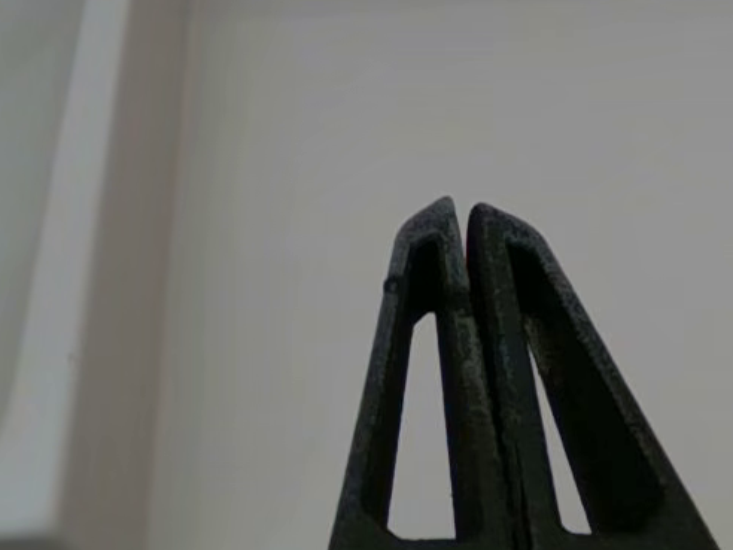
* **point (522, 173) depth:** 0.333 metres.
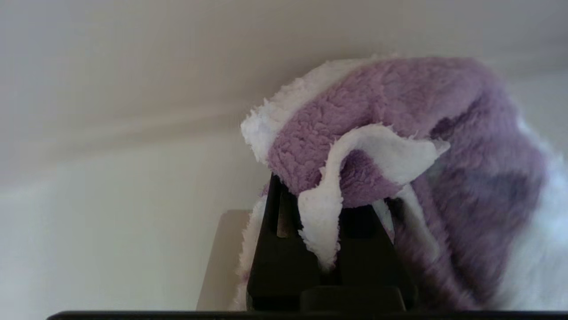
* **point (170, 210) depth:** 0.126 metres.
